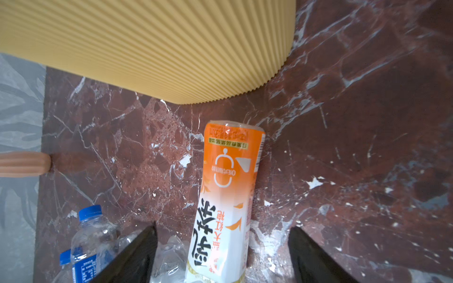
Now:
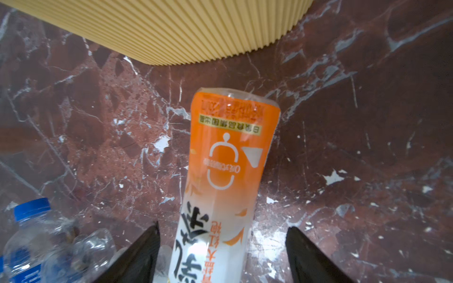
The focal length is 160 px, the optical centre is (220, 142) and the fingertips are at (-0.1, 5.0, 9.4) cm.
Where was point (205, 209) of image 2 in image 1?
[213, 202]
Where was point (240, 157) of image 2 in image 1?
[235, 164]
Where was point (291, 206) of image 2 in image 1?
[283, 207]
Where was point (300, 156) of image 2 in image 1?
[288, 167]
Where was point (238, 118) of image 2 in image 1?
[232, 139]
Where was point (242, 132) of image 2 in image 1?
[235, 147]
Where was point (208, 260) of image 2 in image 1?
[215, 240]
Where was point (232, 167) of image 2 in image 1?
[230, 171]
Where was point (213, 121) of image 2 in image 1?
[216, 141]
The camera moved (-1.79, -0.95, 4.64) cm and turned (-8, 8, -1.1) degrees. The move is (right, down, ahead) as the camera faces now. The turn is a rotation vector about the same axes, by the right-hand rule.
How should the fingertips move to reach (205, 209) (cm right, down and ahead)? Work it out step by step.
Same point in image 1: (213, 202)
Lens distortion: small
Without the rotation = (213, 202) rotated by (8, -8, 1.1) degrees = (190, 178)
Shift in y = 178 − 209 = -31 px
Pixels from centre = 178 − 142 = 36 px
Depth = (focal length × move down − pixels from centre × move ahead) / shift = (160 × (-0.95) − 36 × 4.64) / (-31) = (-152 − 167.04) / (-31) = -319.04 / (-31) = 10.3 cm
Right of the camera ≈ -1.0 cm
Down from the camera ≈ 4.0 cm
Offset = (right, down, depth) − fingertips = (-1.0, 4.0, 10.3) − (-0.1, 5.0, 9.4) = (-0.9, -1.0, 0.9) cm
Between the fingers? maybe
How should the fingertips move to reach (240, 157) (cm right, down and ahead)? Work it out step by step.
Same point in image 1: (235, 164)
Lens distortion: small
Without the rotation = (235, 164) rotated by (8, -8, 1.1) degrees = (212, 142)
Shift in x = 212 − 240 = -28 px
Pixels from centre = 212 − 220 = -8 px
Depth = (focal length × move right − pixels from centre × move ahead) / shift = (160 × (-1.79) − (-8) × 4.64) / (-28) = (-286.4 − (-37.12)) / (-28) = -249.28 / (-28) = 8.9 cm
Right of the camera = (x − centre x) × depth / focal length = (240 − 220) × 8.9 / 160 = 1.1 cm
Down from the camera = (y − centre y) × depth / focal length = (157 − 142) × 8.9 / 160 = 0.8 cm
Offset = (right, down, depth) − fingertips = (1.1, 0.8, 8.9) − (-0.1, 5.0, 9.4) = (1.2, -4.2, -0.5) cm
Between the fingers? no
